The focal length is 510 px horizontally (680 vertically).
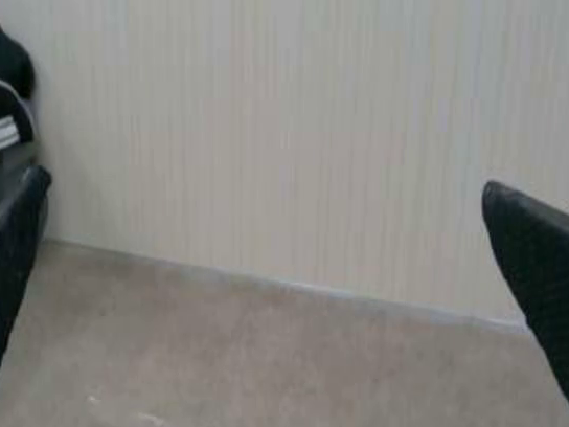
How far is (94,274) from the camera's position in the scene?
3.695 feet

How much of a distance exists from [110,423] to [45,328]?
279mm

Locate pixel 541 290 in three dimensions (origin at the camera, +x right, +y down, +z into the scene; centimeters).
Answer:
(5.1, 1.2, 10.8)

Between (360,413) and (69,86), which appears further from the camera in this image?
(69,86)

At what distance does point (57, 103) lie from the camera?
1140 mm

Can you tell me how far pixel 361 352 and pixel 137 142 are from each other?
0.589 metres

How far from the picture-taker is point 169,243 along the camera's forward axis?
46.25 inches

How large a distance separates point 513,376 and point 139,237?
2.624ft

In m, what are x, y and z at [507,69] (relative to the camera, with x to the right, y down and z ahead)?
(0.398, -0.195, 0.962)

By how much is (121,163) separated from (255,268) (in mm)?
357

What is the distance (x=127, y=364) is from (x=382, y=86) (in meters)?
0.616

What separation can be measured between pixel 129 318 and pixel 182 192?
0.826ft

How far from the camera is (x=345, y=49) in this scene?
3.287 feet

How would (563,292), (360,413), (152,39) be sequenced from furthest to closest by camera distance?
1. (152,39)
2. (360,413)
3. (563,292)

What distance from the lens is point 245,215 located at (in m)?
1.122

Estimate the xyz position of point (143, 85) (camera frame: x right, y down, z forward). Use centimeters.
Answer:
(-31.0, -21.0, 109.3)

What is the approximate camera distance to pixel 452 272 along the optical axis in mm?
1068

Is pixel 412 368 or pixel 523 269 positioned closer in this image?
pixel 523 269

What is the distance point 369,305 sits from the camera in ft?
3.610

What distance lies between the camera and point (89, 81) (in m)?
1.113

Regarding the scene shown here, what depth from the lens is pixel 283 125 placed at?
1.060 m

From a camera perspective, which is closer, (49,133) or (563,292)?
(563,292)

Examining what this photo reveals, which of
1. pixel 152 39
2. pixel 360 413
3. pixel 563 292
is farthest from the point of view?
pixel 152 39
